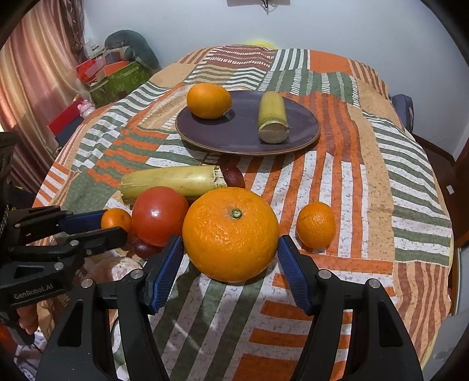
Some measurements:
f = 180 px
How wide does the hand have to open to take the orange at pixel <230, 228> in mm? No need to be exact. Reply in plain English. My estimate is 61mm.
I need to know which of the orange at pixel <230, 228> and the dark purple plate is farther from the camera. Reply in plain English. Looks like the dark purple plate.
